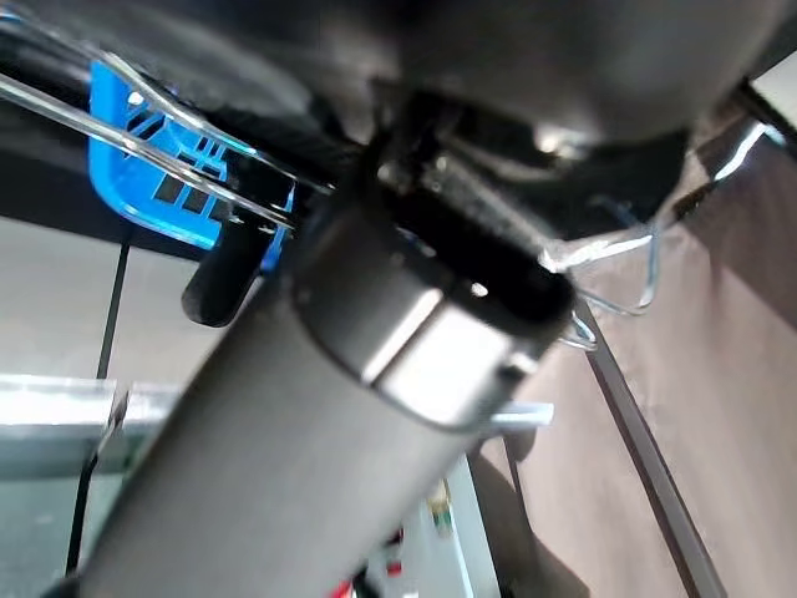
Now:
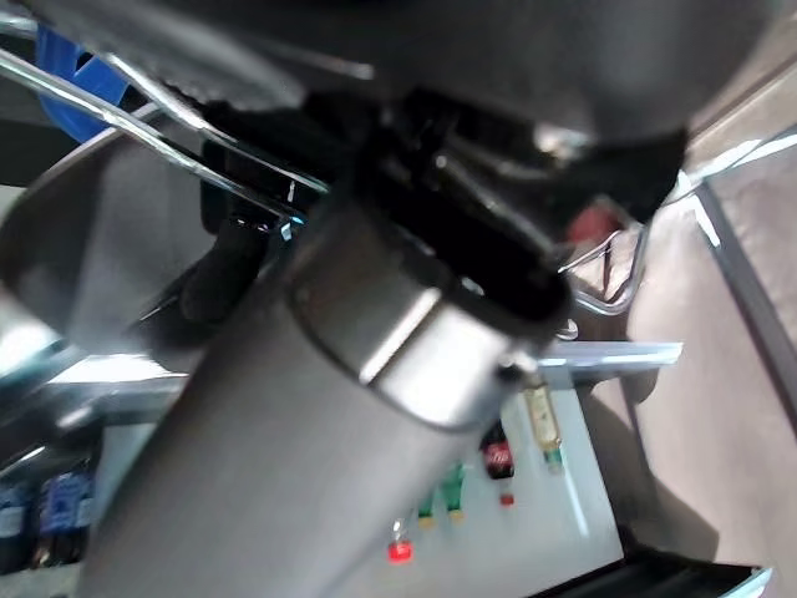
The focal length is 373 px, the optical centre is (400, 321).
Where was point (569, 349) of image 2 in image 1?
hidden
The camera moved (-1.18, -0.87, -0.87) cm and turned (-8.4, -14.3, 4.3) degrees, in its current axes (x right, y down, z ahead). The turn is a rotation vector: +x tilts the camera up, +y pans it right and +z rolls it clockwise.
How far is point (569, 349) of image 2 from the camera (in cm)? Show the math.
In image 1: hidden, so can't triangulate
Depth by eye: about 62.9 cm
